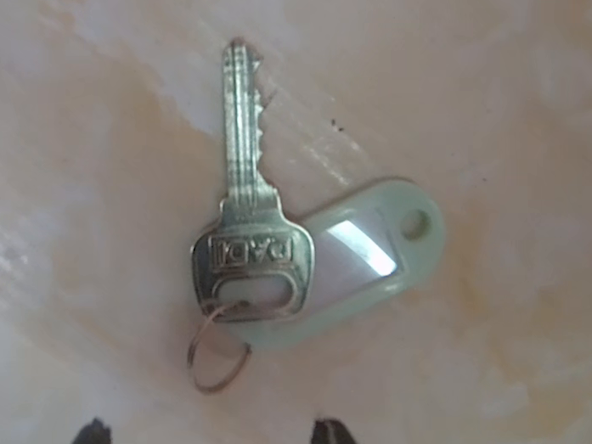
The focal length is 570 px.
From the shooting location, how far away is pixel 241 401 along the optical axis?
0.131 meters

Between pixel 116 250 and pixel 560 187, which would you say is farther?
pixel 560 187

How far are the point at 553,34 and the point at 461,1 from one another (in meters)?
0.021

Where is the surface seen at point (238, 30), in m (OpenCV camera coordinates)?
(-0.011, -0.033, 0.102)

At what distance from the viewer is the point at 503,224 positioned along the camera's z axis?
0.132 m

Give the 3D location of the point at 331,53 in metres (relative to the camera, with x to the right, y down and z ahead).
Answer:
(0.006, -0.030, 0.108)

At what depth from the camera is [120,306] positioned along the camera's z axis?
115 mm

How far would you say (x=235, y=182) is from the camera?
0.112m

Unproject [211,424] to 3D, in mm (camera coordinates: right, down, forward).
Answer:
(-20, 40, 131)

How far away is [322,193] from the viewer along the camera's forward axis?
0.387 feet

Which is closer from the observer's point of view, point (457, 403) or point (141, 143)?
point (141, 143)

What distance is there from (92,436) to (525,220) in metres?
0.097

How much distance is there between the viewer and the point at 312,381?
13.4 cm

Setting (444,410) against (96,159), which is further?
(444,410)

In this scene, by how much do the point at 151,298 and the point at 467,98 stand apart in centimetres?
7.4

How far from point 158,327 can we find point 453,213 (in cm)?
6.6

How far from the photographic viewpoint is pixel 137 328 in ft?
0.386

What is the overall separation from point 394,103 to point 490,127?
2.2 cm

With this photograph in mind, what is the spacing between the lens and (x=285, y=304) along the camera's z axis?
125 millimetres

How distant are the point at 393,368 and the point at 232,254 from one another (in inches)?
1.84

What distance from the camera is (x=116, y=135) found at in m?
0.102
